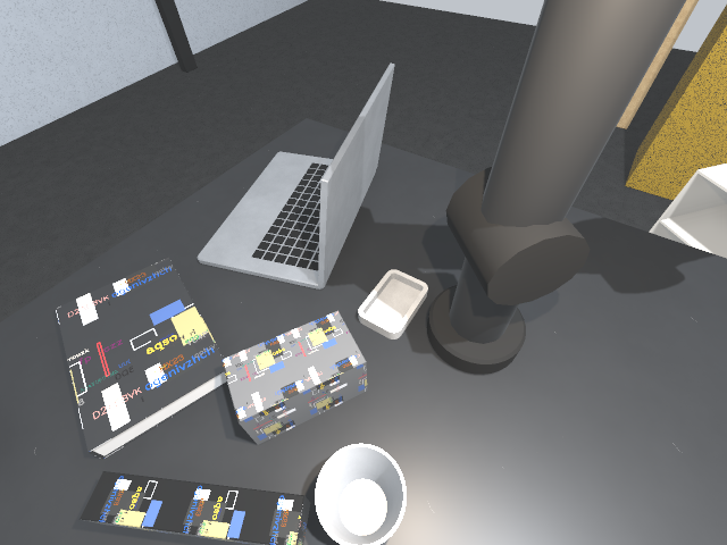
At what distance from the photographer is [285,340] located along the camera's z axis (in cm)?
40.4

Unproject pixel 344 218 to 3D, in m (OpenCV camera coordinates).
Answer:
(-0.028, -0.080, 0.543)

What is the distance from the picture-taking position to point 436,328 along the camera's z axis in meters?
0.458

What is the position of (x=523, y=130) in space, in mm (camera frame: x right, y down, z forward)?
(110, -98, 254)

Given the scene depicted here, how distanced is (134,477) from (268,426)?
129 mm

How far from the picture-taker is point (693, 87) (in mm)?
1581

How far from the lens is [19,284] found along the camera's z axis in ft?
5.402

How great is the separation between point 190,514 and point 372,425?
193mm

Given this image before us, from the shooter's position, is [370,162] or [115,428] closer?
[115,428]

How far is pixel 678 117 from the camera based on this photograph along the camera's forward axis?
65.89 inches

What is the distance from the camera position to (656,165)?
6.053 feet

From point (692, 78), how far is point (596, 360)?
1837 mm

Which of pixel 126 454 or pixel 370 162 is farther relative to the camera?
pixel 370 162

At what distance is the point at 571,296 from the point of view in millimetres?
527

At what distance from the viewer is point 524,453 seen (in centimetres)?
39.6

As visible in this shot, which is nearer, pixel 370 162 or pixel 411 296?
pixel 411 296

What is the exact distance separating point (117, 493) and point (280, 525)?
0.158 m
